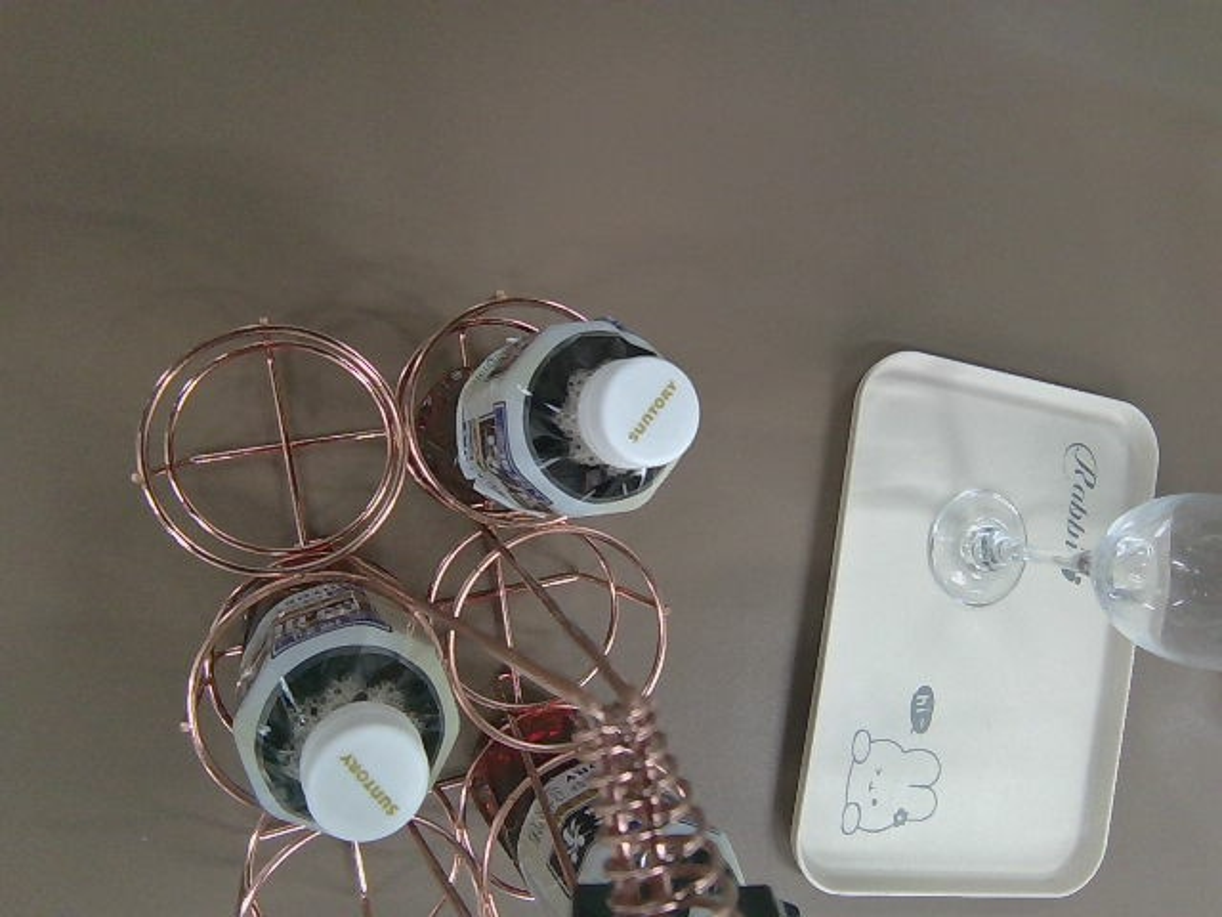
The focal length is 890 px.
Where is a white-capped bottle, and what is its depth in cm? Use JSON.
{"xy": [579, 419], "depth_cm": 26.5}
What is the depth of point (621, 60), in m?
0.464
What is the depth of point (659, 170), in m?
0.470
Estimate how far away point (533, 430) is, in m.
0.287
